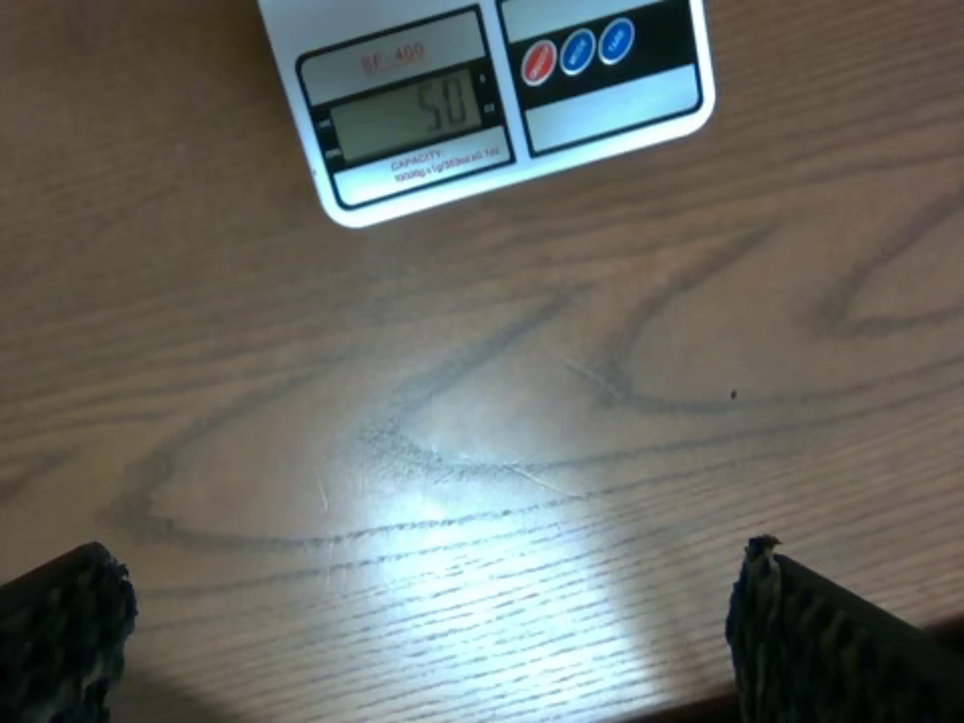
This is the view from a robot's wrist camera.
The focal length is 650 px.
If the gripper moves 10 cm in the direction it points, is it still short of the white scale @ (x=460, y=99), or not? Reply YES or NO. YES
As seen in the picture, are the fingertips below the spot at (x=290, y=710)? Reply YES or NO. NO
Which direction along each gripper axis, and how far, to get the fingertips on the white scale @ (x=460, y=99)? 0.9 cm to the right, 5.4 cm up and 18.1 cm forward
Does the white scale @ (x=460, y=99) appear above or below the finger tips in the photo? above
